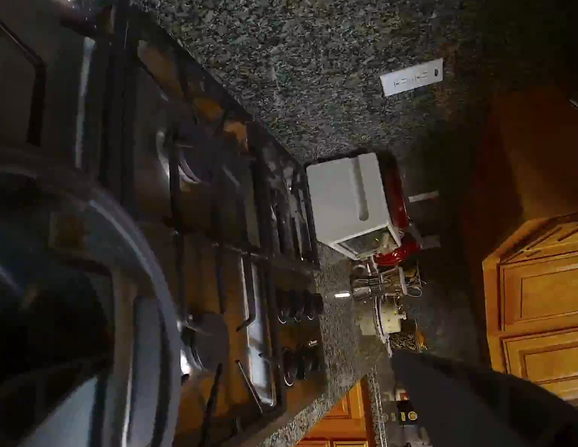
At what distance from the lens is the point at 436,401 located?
0.085m

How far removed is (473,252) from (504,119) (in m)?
0.908

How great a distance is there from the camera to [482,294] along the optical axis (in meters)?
1.517

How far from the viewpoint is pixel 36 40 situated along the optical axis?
0.803ft

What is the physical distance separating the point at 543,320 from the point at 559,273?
249 millimetres

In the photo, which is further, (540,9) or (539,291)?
(539,291)

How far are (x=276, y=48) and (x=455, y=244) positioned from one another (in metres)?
1.694

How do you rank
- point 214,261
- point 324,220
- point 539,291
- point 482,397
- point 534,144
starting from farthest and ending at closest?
point 539,291 → point 324,220 → point 534,144 → point 214,261 → point 482,397

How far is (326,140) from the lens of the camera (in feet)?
2.907

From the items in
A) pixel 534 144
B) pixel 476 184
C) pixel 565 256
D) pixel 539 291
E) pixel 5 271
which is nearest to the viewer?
pixel 5 271

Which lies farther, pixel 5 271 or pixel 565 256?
pixel 565 256

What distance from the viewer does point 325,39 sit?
55.9 centimetres

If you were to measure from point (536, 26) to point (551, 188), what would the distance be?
0.312 m

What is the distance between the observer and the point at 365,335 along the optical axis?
4.386 feet

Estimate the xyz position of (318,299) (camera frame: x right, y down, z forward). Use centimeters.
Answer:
(6.3, 15.5, 73.7)

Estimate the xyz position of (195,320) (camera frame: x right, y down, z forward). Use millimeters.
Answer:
(-97, 102, 373)

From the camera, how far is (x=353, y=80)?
0.668 m

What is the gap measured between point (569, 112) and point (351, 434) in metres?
1.294

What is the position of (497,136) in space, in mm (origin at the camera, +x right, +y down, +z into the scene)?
(459, -196, 789)

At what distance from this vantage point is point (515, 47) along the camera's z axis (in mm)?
605

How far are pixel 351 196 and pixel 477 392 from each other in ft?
2.838

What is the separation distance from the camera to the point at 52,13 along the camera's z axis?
0.864ft

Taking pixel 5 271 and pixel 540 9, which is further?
pixel 540 9
